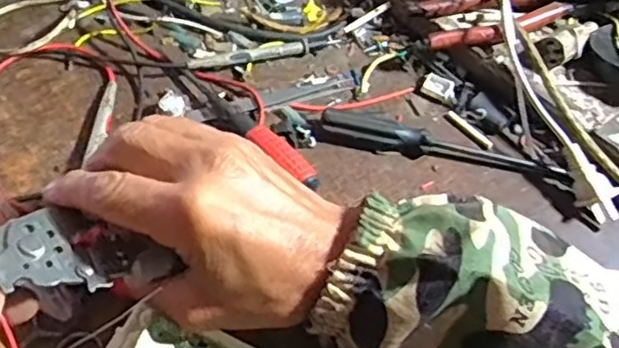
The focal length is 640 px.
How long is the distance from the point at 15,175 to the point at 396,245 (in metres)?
0.244

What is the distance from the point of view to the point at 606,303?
0.307 metres

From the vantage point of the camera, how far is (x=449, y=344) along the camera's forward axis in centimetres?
30.2

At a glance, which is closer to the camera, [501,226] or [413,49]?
[501,226]

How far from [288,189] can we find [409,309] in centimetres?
8.0

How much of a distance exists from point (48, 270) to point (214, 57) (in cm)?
23.0

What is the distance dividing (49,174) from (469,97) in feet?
0.985

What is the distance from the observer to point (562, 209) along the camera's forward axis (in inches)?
17.53

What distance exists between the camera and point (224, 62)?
0.466m

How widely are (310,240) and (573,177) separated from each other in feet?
0.736

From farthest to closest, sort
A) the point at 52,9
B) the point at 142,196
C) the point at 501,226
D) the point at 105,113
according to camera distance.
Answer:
the point at 52,9 → the point at 105,113 → the point at 501,226 → the point at 142,196

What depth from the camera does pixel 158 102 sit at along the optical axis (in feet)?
1.463

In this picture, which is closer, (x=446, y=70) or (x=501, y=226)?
(x=501, y=226)

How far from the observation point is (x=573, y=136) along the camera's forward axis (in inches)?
17.47

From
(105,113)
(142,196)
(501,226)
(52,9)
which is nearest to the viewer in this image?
(142,196)

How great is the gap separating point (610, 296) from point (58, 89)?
0.364m

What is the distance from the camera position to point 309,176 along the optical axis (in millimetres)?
404

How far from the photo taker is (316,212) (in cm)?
31.9

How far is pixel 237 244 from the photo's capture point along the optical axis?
28.4 centimetres

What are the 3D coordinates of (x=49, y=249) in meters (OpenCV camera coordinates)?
(-0.114, 0.032, 0.287)

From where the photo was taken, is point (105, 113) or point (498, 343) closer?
point (498, 343)

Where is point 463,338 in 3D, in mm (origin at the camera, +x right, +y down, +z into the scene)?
(68, 72, 298)

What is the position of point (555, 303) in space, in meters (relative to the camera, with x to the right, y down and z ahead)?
(0.108, 0.056, 0.293)
